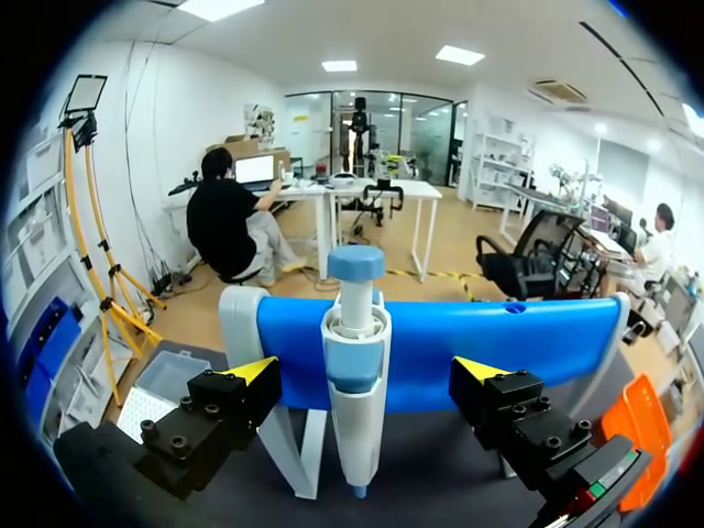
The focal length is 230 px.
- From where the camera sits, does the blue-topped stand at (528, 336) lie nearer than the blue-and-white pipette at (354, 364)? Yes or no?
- no
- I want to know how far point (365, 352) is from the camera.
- 7.1 centimeters
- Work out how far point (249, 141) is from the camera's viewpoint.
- 272.1 centimeters
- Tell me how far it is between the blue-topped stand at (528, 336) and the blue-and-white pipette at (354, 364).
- 10.1 centimeters
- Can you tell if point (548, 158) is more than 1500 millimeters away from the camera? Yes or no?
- yes
